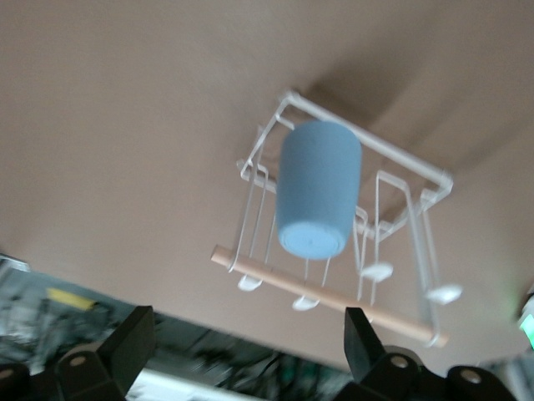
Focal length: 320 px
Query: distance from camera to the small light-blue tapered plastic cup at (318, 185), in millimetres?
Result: 241 mm.
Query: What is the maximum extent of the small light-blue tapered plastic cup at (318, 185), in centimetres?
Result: 12 cm.
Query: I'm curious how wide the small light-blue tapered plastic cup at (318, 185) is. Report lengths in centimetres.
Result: 6 cm.
